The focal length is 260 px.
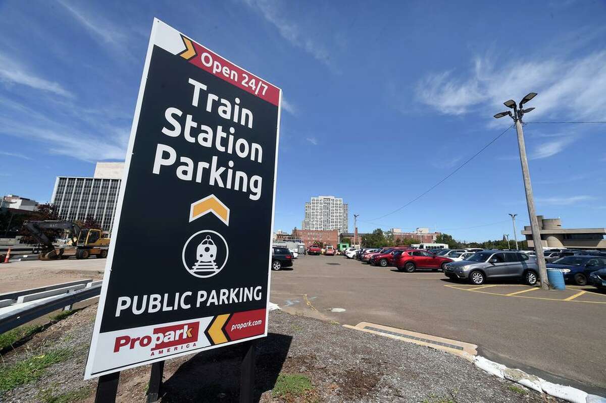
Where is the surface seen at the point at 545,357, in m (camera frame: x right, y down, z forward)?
(3.85, 2.48, 4.07)

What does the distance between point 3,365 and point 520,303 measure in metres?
11.8

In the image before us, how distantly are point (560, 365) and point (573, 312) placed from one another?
486cm

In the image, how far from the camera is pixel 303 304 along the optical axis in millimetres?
7578

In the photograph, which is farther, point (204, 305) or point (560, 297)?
point (560, 297)

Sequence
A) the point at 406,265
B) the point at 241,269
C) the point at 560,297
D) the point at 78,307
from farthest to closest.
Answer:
the point at 406,265 > the point at 560,297 > the point at 78,307 > the point at 241,269

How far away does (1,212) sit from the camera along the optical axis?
57.9 metres

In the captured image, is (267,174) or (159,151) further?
(267,174)

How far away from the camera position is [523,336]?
16.5 feet

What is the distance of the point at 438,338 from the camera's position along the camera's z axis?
4797 mm

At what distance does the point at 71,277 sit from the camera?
11.6m

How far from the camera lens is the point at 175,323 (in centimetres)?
178

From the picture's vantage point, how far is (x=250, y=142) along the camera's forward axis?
2439 millimetres

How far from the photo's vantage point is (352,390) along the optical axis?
289cm

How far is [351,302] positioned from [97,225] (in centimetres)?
5503

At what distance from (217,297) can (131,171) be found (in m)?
1.11

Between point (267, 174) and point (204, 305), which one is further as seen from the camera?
point (267, 174)

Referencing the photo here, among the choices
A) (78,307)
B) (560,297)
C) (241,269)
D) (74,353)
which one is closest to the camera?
(241,269)

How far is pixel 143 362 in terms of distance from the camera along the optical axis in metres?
1.62

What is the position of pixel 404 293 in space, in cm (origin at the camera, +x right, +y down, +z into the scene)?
(376, 342, 947)

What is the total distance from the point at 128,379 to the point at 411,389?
346cm

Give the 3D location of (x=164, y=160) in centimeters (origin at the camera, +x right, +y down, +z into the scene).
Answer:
(-101, -30, 186)

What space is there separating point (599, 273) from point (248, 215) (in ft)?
50.1
